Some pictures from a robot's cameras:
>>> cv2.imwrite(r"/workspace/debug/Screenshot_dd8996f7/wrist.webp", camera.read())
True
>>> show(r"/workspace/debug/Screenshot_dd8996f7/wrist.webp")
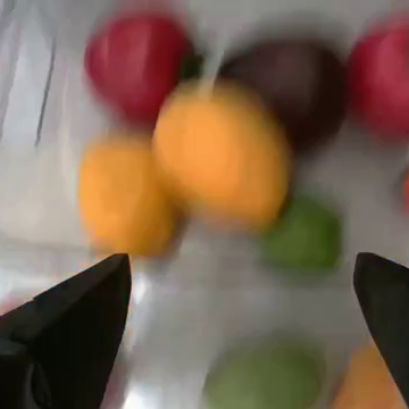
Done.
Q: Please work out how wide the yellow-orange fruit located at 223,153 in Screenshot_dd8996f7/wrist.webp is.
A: 71 millimetres
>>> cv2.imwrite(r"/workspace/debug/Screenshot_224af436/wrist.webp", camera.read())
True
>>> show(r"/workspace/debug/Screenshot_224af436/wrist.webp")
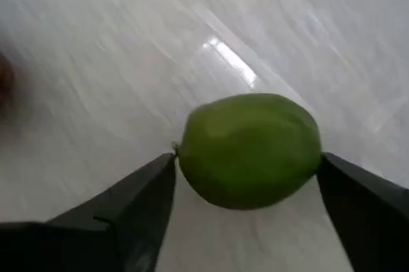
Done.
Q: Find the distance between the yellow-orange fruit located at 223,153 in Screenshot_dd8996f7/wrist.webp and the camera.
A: 169 millimetres
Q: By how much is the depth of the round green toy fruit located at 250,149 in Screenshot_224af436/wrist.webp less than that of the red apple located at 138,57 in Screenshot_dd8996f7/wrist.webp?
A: 96 millimetres
